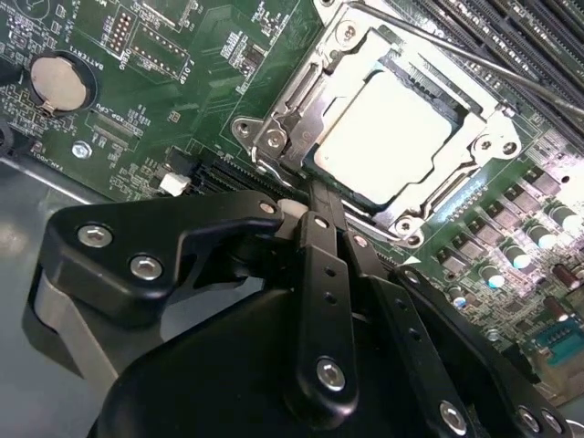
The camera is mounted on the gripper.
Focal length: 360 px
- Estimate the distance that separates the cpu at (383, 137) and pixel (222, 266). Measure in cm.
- It's about 8.1 centimeters.
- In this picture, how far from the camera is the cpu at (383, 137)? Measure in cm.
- Roughly 14.1 centimeters.
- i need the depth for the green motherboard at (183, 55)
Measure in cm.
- About 13.5 centimeters.
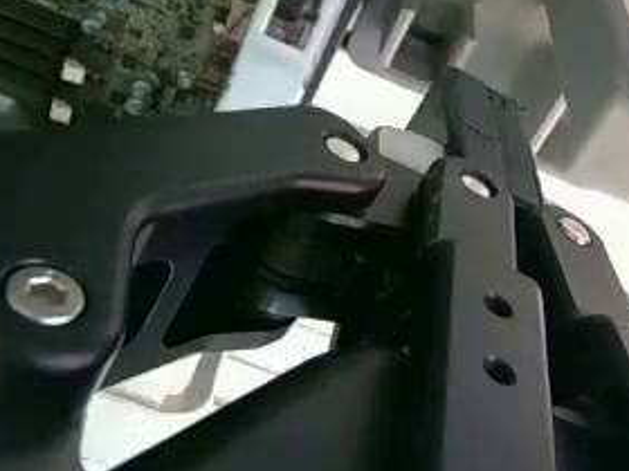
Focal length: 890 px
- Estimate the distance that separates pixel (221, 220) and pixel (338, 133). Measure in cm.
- It's about 2.4 centimeters.
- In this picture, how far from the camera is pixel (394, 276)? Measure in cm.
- Roughly 10.9 centimeters.
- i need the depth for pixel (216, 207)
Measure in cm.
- About 9.6 centimeters.
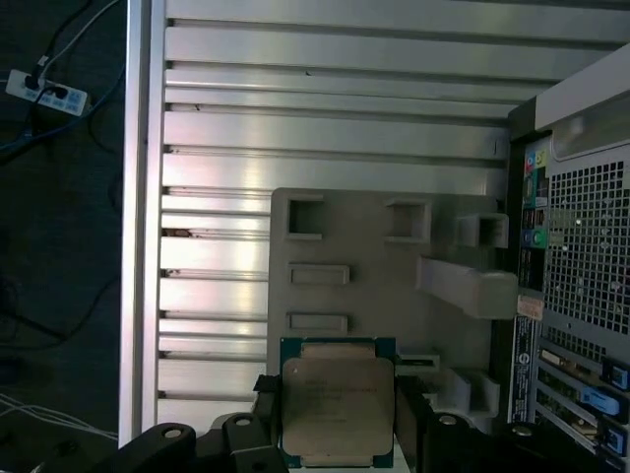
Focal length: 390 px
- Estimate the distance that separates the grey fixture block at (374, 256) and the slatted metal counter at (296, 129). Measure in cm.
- It's about 14.2 centimeters.
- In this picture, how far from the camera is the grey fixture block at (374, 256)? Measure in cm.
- Roughly 37.1 centimeters.
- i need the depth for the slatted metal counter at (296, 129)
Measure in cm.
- About 37.0 centimeters.
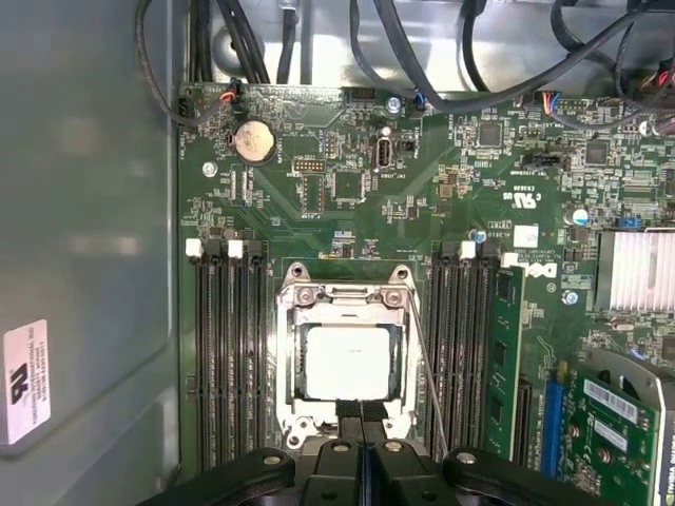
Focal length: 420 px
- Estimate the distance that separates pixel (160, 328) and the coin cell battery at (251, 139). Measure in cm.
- It's about 10.6 centimeters.
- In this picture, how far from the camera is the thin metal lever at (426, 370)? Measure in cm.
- Roughly 23.0 centimeters.
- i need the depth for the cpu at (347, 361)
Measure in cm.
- About 22.2 centimeters.
